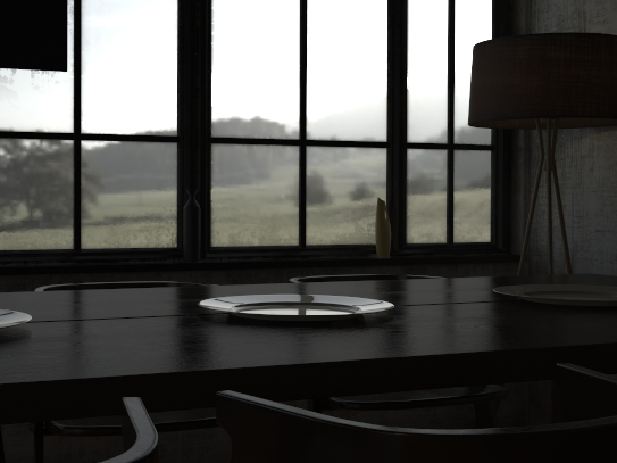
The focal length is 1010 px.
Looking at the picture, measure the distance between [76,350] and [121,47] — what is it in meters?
2.96

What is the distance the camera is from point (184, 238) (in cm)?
479

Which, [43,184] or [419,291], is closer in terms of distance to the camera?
[419,291]

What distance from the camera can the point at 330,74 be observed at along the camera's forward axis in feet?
17.2

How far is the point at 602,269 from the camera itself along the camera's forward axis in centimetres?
526

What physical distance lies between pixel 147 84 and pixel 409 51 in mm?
1508

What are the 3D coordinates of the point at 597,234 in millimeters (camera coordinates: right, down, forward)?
(1461, 15, 5294)

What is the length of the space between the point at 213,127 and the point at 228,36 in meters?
0.46

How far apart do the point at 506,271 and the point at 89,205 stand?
2.37m

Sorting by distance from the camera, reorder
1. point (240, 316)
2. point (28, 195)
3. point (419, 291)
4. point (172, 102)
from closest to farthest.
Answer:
1. point (240, 316)
2. point (419, 291)
3. point (28, 195)
4. point (172, 102)

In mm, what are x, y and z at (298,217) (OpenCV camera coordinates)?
(-55, -70, 5190)

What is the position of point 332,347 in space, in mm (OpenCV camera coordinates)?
(48, 242, 2123)

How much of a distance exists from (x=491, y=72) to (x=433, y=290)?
1.68m

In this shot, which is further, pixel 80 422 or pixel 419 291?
pixel 419 291

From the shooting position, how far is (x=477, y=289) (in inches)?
139

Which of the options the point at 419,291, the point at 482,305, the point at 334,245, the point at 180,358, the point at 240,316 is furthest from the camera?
the point at 334,245

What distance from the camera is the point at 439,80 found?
5.57 metres

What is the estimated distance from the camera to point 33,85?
4530 mm

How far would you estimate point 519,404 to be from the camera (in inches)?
227

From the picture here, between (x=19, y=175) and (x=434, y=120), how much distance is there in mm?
2288

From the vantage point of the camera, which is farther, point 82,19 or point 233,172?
point 233,172

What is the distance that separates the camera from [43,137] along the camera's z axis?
4.55m

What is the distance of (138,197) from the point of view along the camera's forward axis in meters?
4.78
